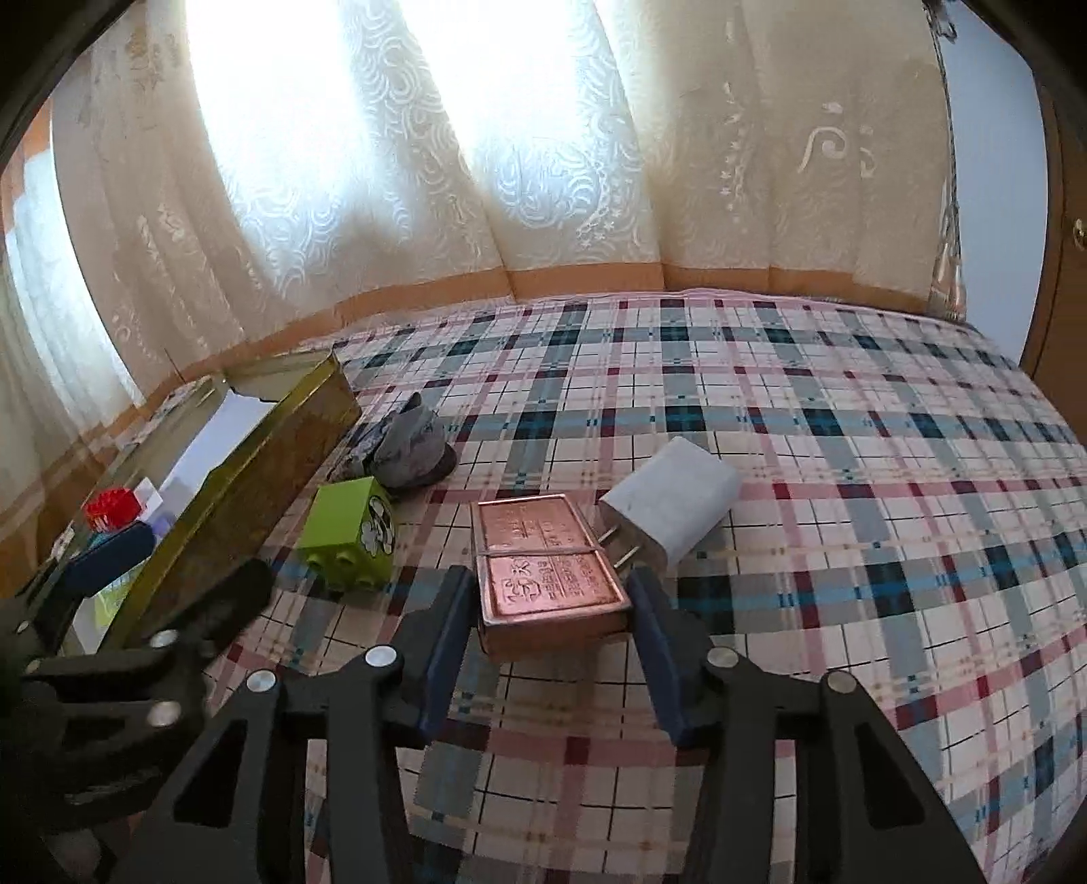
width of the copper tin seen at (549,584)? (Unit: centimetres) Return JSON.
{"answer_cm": 3.8}
